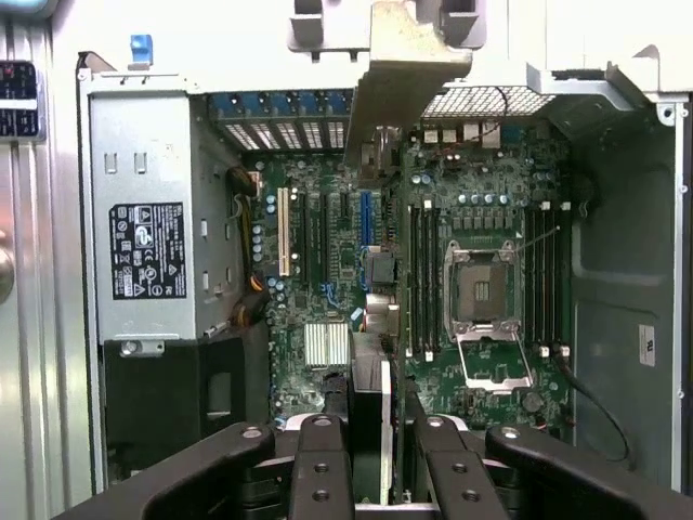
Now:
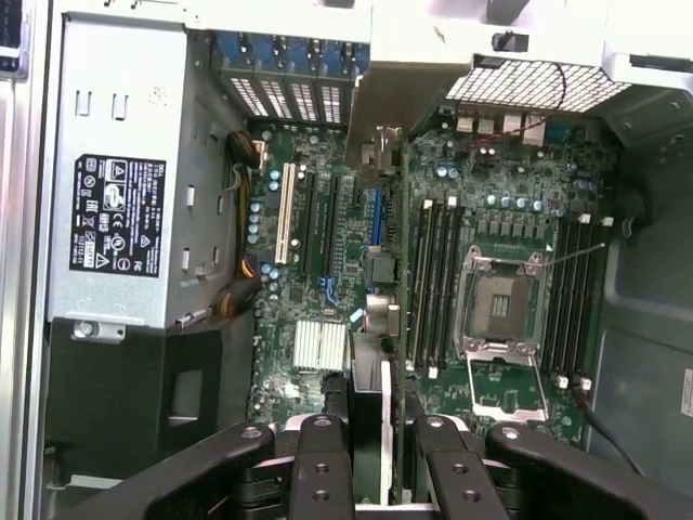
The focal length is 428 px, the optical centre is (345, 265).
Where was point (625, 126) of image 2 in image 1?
[565, 124]
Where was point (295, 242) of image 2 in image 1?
[294, 255]
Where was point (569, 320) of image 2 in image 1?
[544, 296]
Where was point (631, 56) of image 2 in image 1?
[553, 72]
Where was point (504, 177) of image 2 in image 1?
[471, 177]
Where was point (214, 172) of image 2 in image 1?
[220, 205]
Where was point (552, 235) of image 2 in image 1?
[520, 223]
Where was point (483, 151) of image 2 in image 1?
[450, 157]
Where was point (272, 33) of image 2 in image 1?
[257, 90]
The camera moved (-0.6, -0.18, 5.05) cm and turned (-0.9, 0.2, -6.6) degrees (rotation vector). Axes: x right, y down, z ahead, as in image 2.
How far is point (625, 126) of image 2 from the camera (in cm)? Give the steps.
Match in image 1: (565, 124)
Lens distortion: small
Corrected for the turn = (565, 124) rotated by (0.9, -0.2, 6.6) degrees = (579, 143)
Disparity in x = 579 - 625 = -46 px
Pixels from centre = 579 - 345 = 234 px
Depth = (focal length * move right - pixels from centre * move ahead) / disparity = (428 * (-0.6) - 234 * 5.05) / (-46) = (-256.8 - 1181.7) / (-46) = -1438.5 / (-46) = 31.3 cm
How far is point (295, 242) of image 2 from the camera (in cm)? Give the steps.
Match in image 1: (294, 255)
Lens distortion: small
Corrected for the turn = (294, 255) rotated by (0.9, -0.2, 6.6) degrees = (294, 242)
Disparity in x = 294 - 295 = -1 px, too small to triangulate
Estimated depth ~ 37.3 cm
